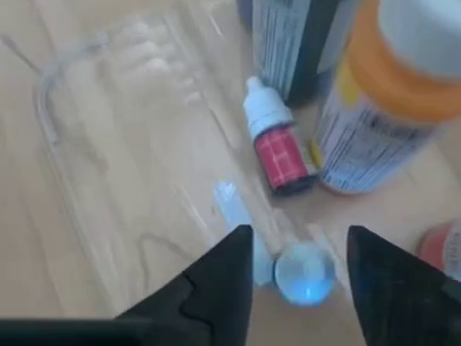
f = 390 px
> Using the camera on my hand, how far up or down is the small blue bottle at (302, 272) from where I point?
That's 0.5 cm down, gripper frame.
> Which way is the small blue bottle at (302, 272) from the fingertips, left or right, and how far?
Around 0.1 cm right.
